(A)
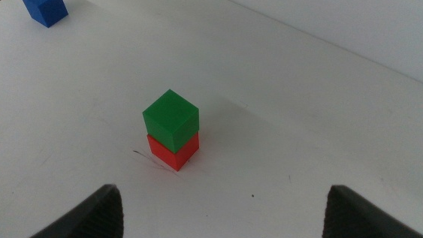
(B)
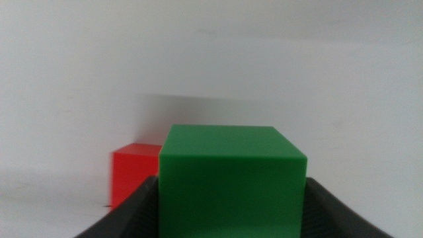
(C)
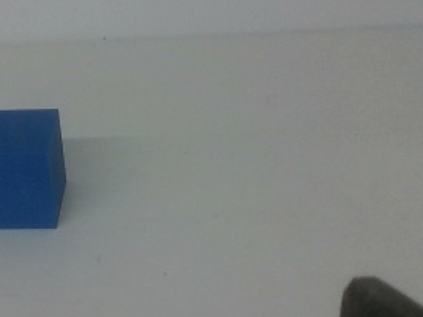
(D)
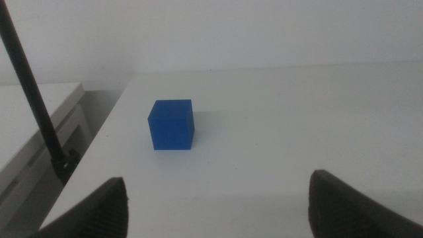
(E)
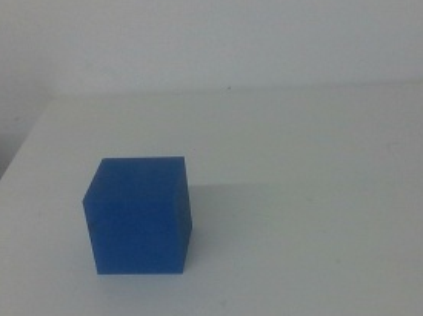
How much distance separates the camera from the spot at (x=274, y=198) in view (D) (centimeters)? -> 31.3
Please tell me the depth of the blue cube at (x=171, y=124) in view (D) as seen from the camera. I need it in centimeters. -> 36.9
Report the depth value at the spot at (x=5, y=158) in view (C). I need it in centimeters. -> 35.3
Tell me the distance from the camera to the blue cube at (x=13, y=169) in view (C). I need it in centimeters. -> 35.7
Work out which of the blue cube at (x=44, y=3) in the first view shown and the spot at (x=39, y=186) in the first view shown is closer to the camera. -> spot at (x=39, y=186) in the first view shown
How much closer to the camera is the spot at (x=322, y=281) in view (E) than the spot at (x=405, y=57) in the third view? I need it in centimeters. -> 21.8
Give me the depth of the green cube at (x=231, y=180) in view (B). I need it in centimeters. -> 11.0
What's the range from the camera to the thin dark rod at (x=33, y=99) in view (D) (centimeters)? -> 41.4
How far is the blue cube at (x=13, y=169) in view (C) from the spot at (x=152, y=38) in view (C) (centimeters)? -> 30.5
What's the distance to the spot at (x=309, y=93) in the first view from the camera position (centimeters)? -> 57.5
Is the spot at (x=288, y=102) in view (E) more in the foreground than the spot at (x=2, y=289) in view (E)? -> No
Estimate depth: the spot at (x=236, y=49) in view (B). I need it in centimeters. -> 26.3
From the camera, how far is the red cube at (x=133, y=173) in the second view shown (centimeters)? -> 20.6
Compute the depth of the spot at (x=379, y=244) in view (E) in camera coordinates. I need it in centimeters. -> 40.3
